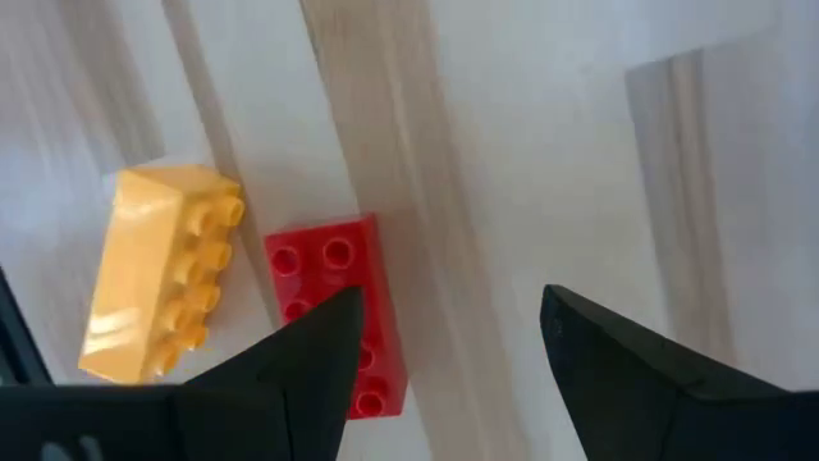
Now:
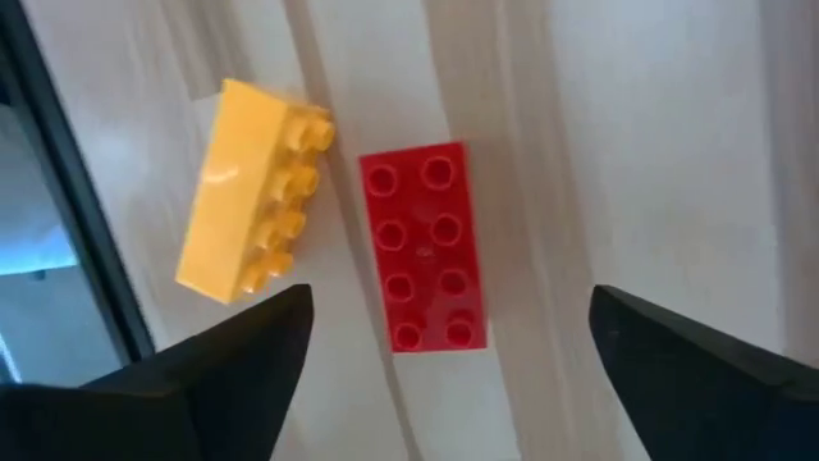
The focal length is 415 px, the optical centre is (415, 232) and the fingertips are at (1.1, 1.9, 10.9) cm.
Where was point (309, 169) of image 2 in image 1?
[218, 246]
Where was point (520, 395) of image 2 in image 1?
[443, 450]
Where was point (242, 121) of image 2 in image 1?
[137, 215]
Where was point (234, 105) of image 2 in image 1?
[130, 199]
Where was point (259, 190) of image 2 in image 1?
[160, 280]
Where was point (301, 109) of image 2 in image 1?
[203, 192]
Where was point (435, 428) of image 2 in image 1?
out of view
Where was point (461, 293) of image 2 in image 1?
[368, 366]
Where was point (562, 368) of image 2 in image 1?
[480, 420]
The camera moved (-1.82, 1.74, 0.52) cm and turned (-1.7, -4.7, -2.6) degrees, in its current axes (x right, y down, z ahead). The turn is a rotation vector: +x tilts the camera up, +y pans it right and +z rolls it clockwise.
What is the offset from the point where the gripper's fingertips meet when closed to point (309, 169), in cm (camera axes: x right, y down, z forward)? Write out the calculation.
Match in image 1: (218, 246)
Lens distortion: small
Without the rotation = (218, 246) rotated by (1.7, 4.7, 2.6) degrees = (258, 226)
Parallax in y = 226 - 169 = 57 px
Pixels from centre = 226 - 232 = -6 px
Depth = (focal length * move down - pixels from centre * move ahead) / parallax = (415 * 1.74 - (-6) * 0.52) / 57 = (722.1 - (-3.12)) / 57 = 725.22 / 57 = 12.7 cm
Right of the camera = (x - centre x) * depth / focal length = (309 - 415) * 12.7 / 415 = -3.2 cm
Down from the camera = (y - centre y) * depth / focal length = (169 - 232) * 12.7 / 415 = -1.9 cm
From the fingertips = (right, down, depth) - fingertips = (-3.2, -1.9, 12.7) - (1.1, 1.9, 10.9) = (-4.3, -3.8, 1.8) cm
Between the fingers? no
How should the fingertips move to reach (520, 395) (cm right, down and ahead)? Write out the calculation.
Match in image 1: (443, 450)
Lens distortion: small
Without the rotation = (443, 450) rotated by (1.7, 4.7, 2.6) degrees = (467, 438)
Parallax in x = 467 - 520 = -53 px
Pixels from centre = 467 - 415 = 52 px
Depth = (focal length * move right - pixels from centre * move ahead) / parallax = (415 * (-1.82) - 52 * 0.52) / (-53) = (-755.3 - 27.04) / (-53) = -782.34 / (-53) = 14.8 cm
Right of the camera = (x - centre x) * depth / focal length = (520 - 415) * 14.8 / 415 = 3.7 cm
Down from the camera = (y - centre y) * depth / focal length = (395 - 232) * 14.8 / 415 = 5.8 cm
From the fingertips = (right, down, depth) - fingertips = (3.7, 5.8, 14.8) - (1.1, 1.9, 10.9) = (2.6, 3.9, 3.9) cm
Between the fingers? no
